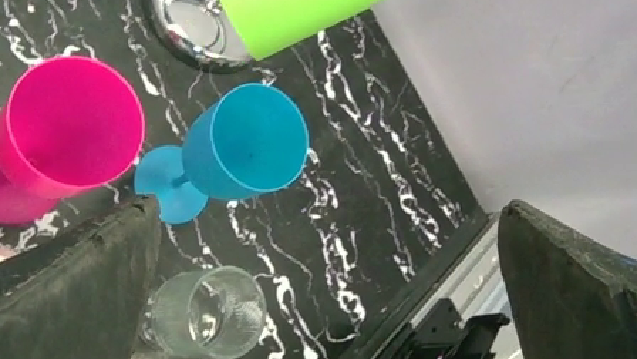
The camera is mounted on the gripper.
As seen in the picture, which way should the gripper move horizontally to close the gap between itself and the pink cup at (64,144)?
Left
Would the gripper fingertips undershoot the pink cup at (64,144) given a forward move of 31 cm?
Nope
